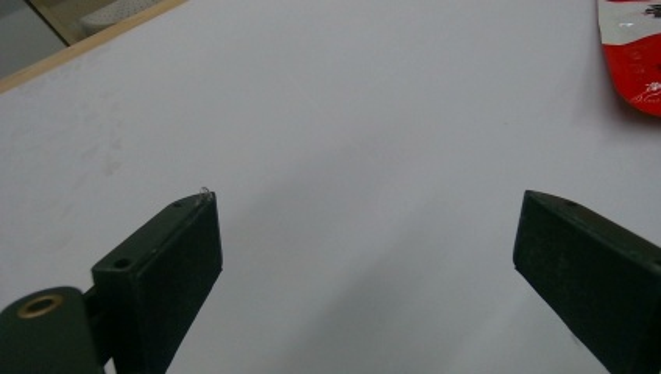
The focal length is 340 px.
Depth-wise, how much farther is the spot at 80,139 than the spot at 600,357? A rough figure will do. 18 cm
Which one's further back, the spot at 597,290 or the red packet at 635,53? the red packet at 635,53
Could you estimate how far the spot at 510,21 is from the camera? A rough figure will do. 24 cm
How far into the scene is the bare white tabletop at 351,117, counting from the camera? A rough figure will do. 21 cm
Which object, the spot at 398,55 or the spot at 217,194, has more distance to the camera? the spot at 398,55
